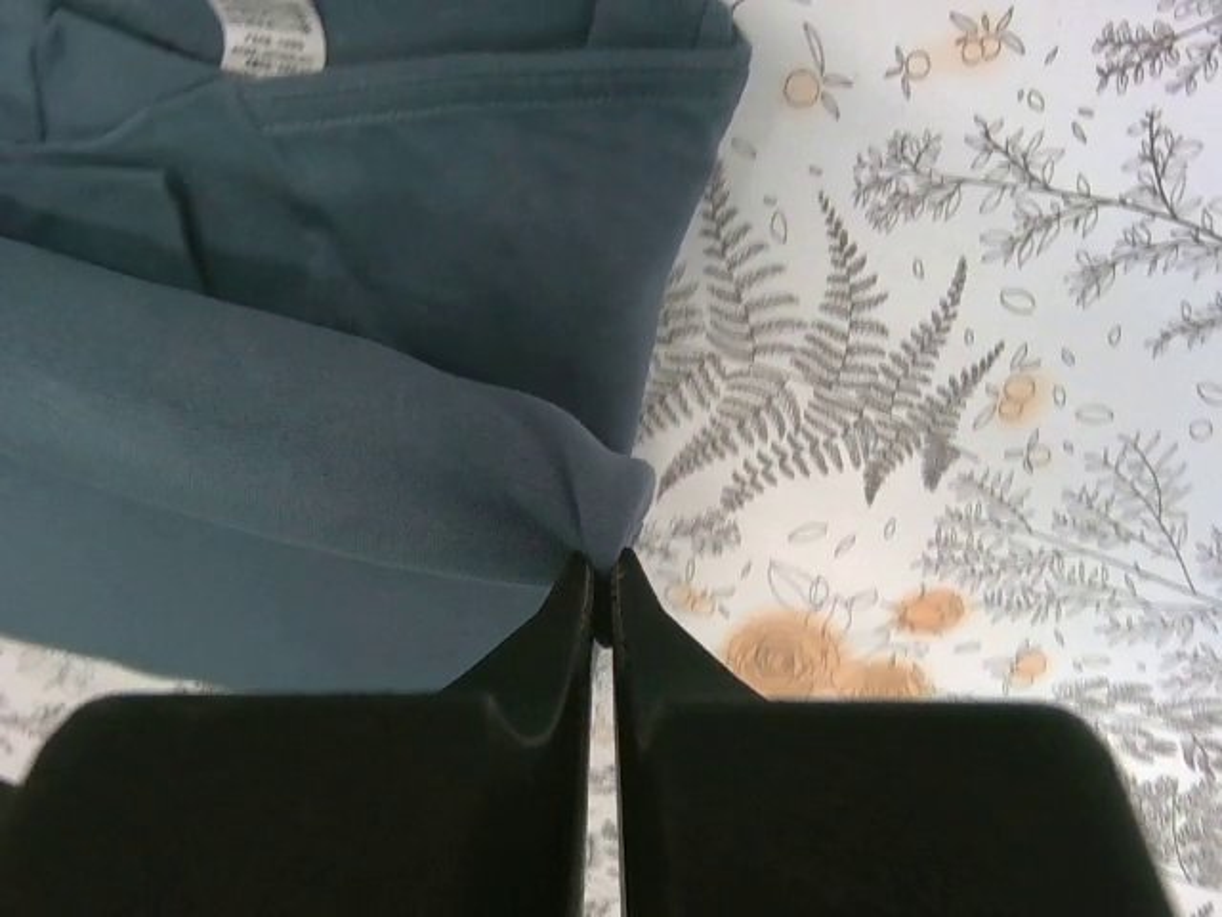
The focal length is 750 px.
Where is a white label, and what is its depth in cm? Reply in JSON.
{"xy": [273, 37], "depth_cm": 18.4}
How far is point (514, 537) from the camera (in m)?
0.14
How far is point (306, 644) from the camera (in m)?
0.25
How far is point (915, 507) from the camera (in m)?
0.24
